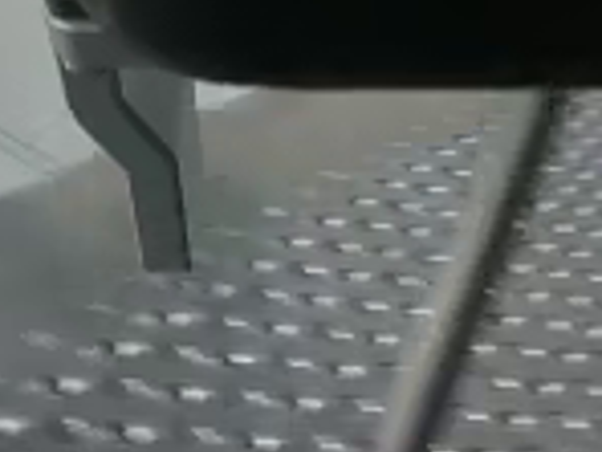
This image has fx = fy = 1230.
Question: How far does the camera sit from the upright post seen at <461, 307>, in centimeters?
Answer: Roughly 24.2 centimeters

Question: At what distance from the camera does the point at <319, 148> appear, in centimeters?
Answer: Roughly 41.0 centimeters

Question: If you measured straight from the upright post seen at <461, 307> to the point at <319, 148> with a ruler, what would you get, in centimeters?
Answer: Roughly 17.5 centimeters

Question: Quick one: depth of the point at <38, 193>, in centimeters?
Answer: Roughly 34.0 centimeters

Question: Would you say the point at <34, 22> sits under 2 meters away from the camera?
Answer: Yep

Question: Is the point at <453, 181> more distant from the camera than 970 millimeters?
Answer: Nope

